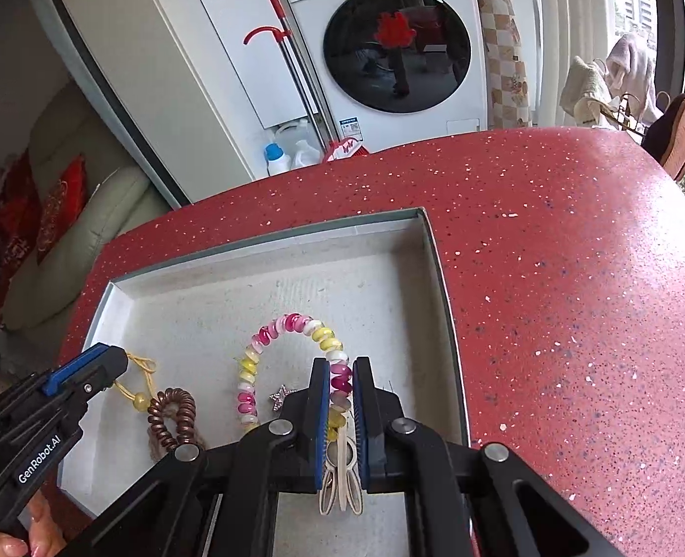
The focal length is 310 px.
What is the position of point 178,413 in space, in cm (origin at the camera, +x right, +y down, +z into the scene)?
(-9.9, 8.1, 15.1)

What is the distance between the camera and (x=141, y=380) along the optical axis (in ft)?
0.655

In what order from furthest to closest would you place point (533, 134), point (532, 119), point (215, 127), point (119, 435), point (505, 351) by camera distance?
point (532, 119) > point (215, 127) > point (533, 134) > point (119, 435) > point (505, 351)

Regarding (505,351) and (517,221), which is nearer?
(505,351)

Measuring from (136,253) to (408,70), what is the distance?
0.988m

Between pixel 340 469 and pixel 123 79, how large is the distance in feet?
3.280

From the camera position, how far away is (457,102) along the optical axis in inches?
37.06

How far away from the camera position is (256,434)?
7.2 centimetres

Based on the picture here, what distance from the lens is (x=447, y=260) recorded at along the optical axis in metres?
0.193

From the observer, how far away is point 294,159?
103.6 cm

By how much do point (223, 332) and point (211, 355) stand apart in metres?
0.019

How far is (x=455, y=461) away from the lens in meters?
0.064

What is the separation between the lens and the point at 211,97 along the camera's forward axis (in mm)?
685

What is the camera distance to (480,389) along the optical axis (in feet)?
0.461

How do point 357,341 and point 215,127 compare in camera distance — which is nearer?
point 357,341

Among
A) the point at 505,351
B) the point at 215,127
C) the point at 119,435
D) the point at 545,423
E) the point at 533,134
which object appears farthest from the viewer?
the point at 215,127

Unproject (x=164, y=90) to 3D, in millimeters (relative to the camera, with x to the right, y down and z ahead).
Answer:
(-486, -526, 616)

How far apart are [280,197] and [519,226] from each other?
0.216m

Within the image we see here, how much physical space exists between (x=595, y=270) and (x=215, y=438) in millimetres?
271

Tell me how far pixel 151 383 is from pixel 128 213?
82.7cm

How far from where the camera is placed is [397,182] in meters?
0.253

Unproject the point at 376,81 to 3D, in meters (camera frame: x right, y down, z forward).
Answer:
(0.120, -0.682, 0.889)

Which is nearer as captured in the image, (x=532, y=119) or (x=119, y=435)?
(x=119, y=435)
